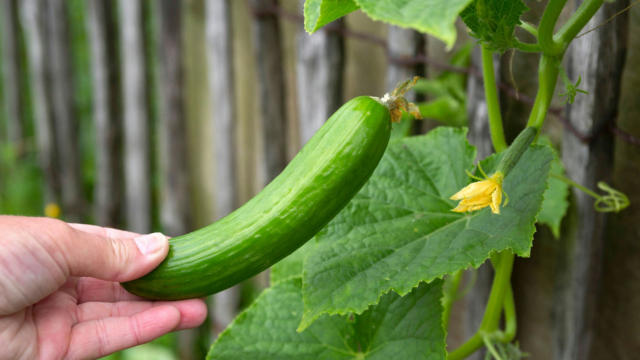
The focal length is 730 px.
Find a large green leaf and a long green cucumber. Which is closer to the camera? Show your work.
Large green leaf: pixel (418, 224), depth ~ 46.8 cm
Long green cucumber: pixel (277, 210), depth ~ 41.1 cm
Compare the depths: 41.1 < 46.8
Closer: long green cucumber
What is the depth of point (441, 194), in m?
0.497
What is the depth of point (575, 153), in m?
0.563
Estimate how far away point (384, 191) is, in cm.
50.3
